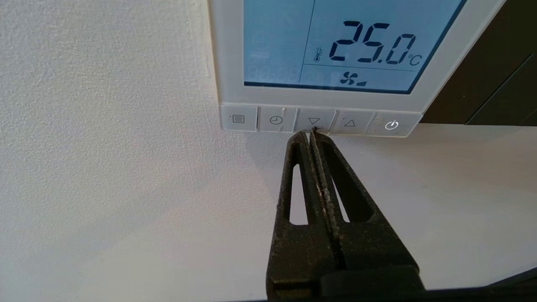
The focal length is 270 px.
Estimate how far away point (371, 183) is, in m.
0.183
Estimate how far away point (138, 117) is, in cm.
13.0
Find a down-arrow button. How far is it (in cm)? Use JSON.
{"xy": [314, 121], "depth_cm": 11.2}
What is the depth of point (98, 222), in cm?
20.0
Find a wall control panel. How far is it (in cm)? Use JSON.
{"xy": [335, 98], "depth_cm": 10.4}
